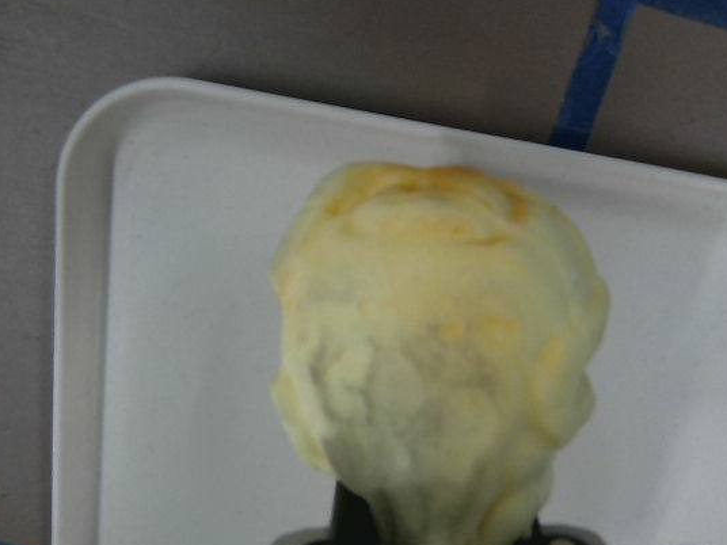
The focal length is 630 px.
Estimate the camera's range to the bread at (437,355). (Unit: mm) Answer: around 120 mm
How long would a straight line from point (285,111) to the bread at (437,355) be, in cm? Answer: around 8.5 cm
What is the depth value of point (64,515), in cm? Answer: around 21.0 cm
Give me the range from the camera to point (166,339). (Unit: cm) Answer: around 19.6 cm
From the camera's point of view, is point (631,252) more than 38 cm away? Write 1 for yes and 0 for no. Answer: 0
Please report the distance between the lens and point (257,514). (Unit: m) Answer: around 0.212 m
